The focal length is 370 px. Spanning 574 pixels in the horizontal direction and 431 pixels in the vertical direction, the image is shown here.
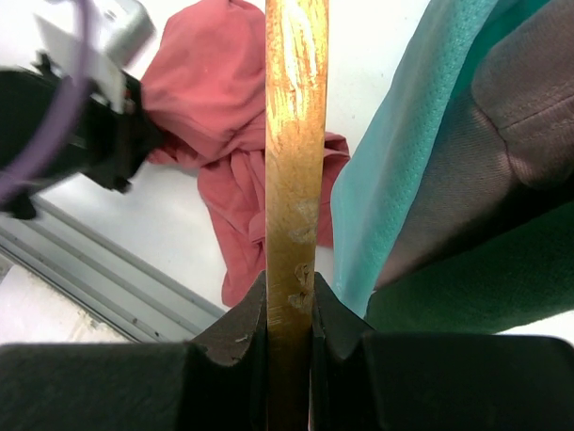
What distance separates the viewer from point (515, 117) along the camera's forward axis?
80 millimetres

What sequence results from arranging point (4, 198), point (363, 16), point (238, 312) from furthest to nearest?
point (363, 16)
point (4, 198)
point (238, 312)

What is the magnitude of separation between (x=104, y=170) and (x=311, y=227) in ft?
0.89

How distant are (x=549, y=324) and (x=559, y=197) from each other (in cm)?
32.4

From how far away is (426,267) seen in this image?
0.14 metres

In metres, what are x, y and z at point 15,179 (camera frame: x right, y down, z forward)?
(-0.131, -0.017, 0.178)

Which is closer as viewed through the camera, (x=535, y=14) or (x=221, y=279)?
(x=535, y=14)

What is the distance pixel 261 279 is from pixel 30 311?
446 mm

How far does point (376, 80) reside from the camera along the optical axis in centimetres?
44.7

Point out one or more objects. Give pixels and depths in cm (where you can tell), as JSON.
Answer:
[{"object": "dark green garment", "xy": [495, 275], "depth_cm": 9.4}, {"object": "wooden hanger", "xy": [295, 134]}]

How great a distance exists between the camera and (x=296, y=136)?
3.16 inches

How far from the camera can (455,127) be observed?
0.10 meters

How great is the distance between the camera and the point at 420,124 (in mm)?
86

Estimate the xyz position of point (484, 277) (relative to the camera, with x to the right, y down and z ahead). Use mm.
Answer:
(54, 17, 99)

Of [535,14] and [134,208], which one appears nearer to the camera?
[535,14]

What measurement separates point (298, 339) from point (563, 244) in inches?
2.49

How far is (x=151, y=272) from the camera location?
440 millimetres

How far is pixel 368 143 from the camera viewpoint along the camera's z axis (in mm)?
164
